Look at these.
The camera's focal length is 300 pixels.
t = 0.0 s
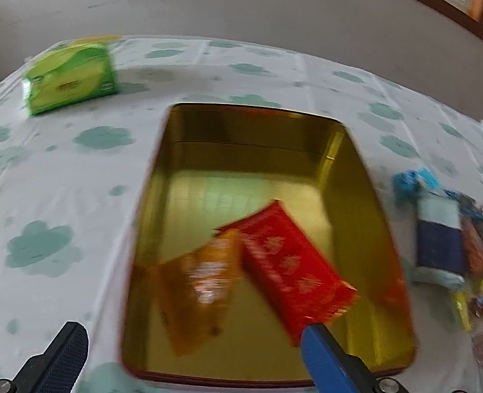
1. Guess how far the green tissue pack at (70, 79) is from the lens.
326 millimeters
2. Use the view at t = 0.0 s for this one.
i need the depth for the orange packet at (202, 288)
164 millimeters
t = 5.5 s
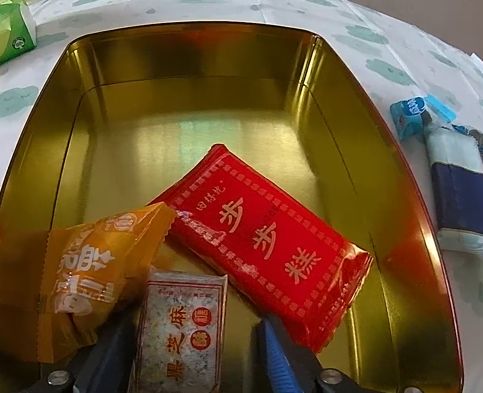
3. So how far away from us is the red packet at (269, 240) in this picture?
131 millimeters
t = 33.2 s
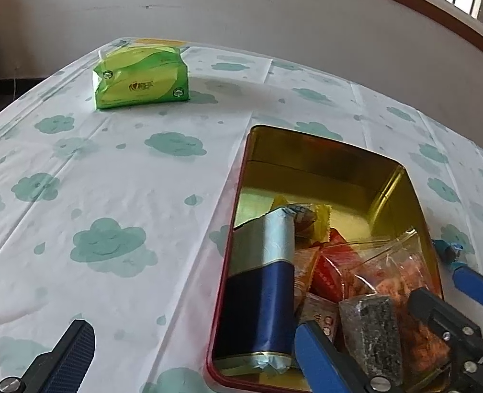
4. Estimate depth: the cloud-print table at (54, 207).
249 millimeters
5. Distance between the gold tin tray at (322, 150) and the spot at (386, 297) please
178 millimeters
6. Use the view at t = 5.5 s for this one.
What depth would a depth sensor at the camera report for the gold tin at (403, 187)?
126 millimeters
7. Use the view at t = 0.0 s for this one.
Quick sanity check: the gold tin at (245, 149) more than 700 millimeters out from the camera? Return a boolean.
false
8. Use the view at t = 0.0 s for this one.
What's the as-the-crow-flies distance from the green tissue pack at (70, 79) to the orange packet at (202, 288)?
335 millimeters
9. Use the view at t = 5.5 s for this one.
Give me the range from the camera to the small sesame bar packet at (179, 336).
94 millimeters
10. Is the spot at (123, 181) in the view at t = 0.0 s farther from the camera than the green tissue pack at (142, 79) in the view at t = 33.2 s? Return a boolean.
false
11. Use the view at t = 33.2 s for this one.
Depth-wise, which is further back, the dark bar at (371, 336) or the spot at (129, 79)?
the spot at (129, 79)
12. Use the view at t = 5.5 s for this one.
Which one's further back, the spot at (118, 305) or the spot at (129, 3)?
the spot at (129, 3)
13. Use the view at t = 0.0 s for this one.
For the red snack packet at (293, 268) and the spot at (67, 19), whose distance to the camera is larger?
the spot at (67, 19)
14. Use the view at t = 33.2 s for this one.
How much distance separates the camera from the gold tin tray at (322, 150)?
300 millimeters
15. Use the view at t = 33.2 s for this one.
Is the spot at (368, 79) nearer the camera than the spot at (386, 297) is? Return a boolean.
false
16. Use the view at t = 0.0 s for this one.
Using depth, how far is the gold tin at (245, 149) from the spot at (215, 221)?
98 millimeters
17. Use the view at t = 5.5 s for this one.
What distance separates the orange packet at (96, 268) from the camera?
94 millimeters
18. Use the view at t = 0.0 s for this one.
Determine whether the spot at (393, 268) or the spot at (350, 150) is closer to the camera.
the spot at (393, 268)
